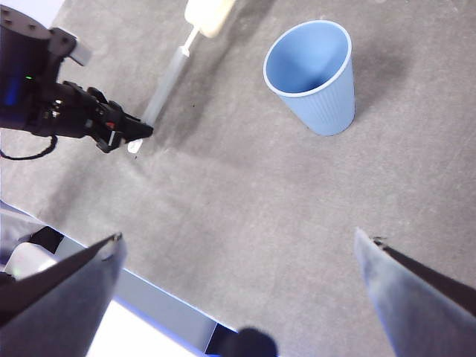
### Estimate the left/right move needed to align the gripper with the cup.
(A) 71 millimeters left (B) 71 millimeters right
(B) 71 millimeters right

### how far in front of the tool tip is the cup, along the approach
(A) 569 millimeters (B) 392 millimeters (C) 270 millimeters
(C) 270 millimeters

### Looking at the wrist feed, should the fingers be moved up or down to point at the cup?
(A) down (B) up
(B) up

